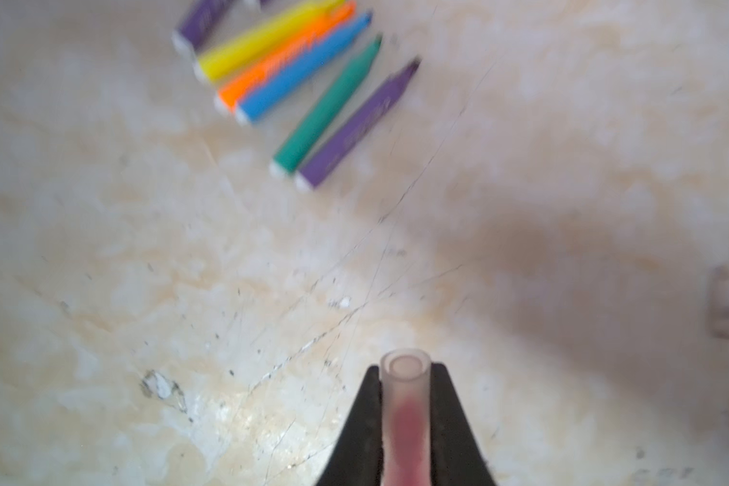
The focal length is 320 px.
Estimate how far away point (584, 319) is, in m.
0.22
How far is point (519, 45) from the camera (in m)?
0.26
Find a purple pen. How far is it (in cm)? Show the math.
Pixel: (318, 166)
Opposite edges: (298, 188), (420, 61)
Apparent size = √((420 − 298)² + (188 − 61)²) = 176 px
True size ≈ 12.8 cm
Distance = focal length × true size / apparent size = 320 × 12.8 / 176 = 23.3 cm
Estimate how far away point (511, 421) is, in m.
0.20
